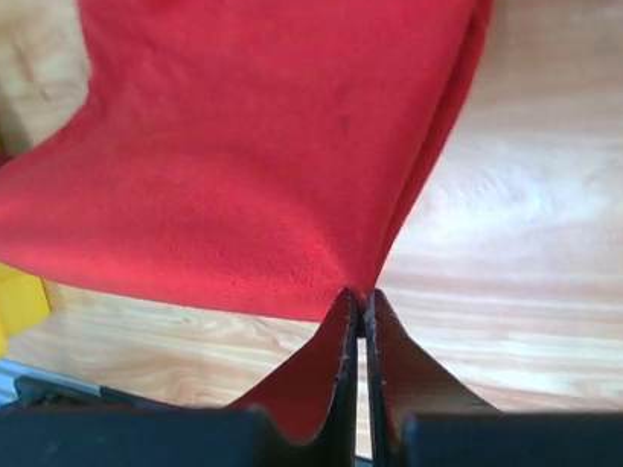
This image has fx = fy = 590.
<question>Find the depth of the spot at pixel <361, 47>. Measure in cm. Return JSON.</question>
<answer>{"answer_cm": 26.1}</answer>
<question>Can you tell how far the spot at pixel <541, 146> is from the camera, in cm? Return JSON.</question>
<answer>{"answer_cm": 24.7}</answer>
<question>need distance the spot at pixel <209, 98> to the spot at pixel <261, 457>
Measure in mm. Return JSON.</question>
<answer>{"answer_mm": 285}</answer>
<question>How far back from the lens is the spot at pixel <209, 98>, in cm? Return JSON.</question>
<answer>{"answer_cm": 30.3}</answer>
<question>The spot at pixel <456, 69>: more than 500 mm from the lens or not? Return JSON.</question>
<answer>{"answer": false}</answer>
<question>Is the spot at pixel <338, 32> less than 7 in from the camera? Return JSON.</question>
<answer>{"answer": false}</answer>
